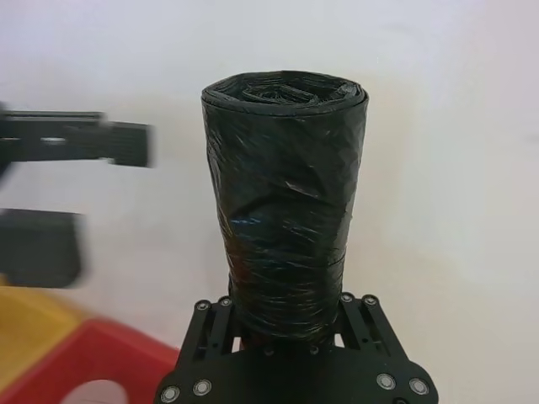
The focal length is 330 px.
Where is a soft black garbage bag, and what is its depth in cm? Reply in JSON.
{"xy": [285, 130], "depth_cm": 7.9}
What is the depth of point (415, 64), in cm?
17.5
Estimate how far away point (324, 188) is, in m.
0.089
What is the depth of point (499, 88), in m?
0.164
